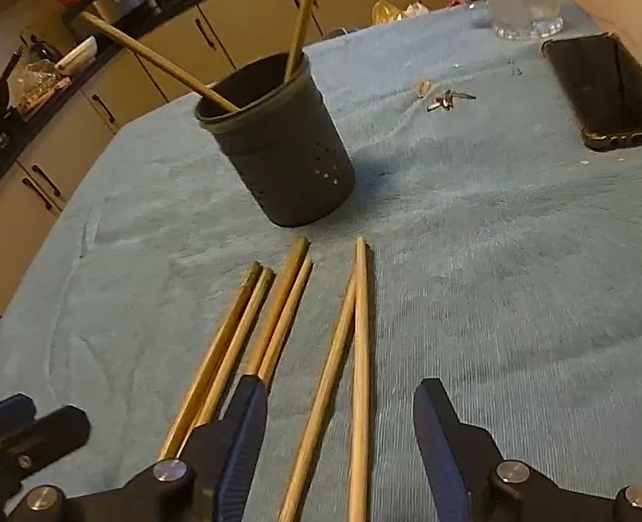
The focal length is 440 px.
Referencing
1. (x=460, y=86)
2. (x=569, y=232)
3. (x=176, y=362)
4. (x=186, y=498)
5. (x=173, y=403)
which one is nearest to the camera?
(x=186, y=498)

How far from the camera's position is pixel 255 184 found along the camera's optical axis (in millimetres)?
290

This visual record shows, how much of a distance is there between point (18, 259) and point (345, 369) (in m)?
1.150

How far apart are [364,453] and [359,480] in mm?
13

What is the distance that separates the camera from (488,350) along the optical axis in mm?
194

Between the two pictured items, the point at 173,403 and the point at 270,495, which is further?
the point at 173,403

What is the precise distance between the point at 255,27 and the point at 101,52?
0.597 meters

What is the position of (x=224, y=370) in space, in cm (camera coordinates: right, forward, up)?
(-5.6, 24.7, -6.3)

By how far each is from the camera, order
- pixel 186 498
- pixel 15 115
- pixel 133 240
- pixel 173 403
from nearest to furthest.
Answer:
pixel 186 498, pixel 173 403, pixel 133 240, pixel 15 115

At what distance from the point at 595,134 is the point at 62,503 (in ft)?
1.044

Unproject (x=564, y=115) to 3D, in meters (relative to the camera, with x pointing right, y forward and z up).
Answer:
(0.177, 0.275, 0.108)

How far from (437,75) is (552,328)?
0.277 metres

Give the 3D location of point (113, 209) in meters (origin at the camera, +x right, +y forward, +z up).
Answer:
(-0.240, 0.470, 0.061)

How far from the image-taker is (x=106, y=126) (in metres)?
1.373

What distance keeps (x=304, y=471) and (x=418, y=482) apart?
0.176ft

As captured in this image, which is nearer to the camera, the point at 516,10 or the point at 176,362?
the point at 176,362

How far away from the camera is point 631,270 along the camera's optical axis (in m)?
0.184

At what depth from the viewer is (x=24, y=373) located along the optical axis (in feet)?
1.121

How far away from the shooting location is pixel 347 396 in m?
0.210

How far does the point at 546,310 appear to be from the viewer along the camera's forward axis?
193 mm

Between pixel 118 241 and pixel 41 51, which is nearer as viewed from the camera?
pixel 118 241

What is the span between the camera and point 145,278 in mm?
347

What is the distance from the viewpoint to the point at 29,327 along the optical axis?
0.390 m
